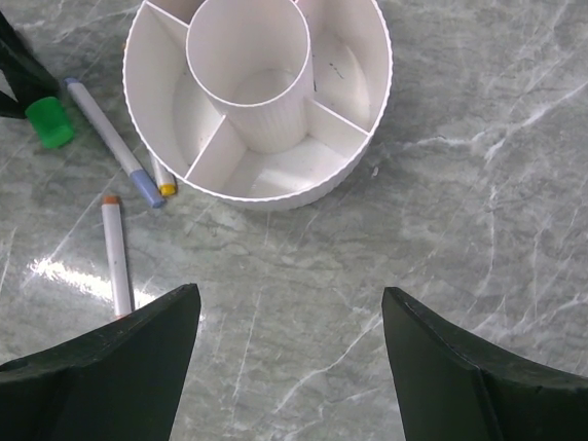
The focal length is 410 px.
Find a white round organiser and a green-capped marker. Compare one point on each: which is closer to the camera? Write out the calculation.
White round organiser: pixel (266, 129), depth: about 23.1 cm
Green-capped marker: pixel (46, 115), depth: about 30.8 cm
Compare the depths: 23.1 < 30.8
Closer: white round organiser
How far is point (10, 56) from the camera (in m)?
0.257
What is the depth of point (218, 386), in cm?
31.4
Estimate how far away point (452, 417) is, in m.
0.078
